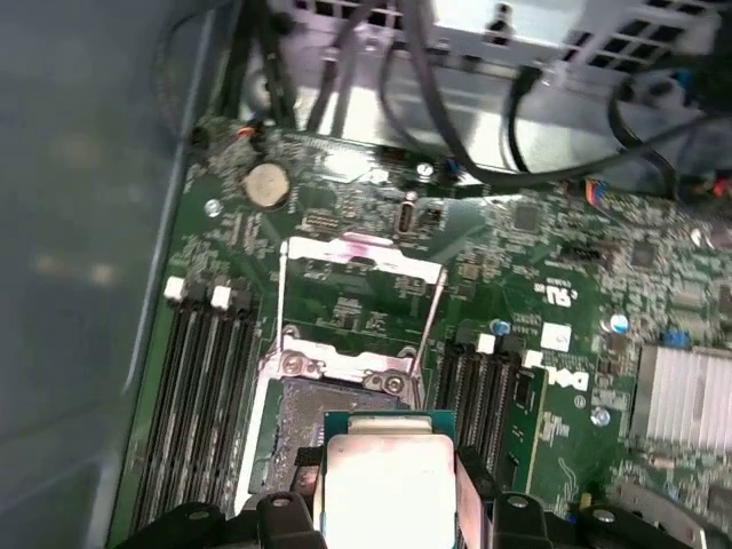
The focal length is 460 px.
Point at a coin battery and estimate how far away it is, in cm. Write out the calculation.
Position in the image: (268, 182)
Edges: (248, 197), (285, 173)
Apparent size = √((285 - 248)² + (197 - 173)²) = 44 px
True size ≈ 2.0 cm
Depth = focal length × true size / apparent size = 460 × 2.0 / 44 = 20.9 cm
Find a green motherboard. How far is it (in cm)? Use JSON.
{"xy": [548, 262], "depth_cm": 21.4}
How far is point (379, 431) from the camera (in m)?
0.153
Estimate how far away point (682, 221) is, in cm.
21.6
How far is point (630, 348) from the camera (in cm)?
21.1
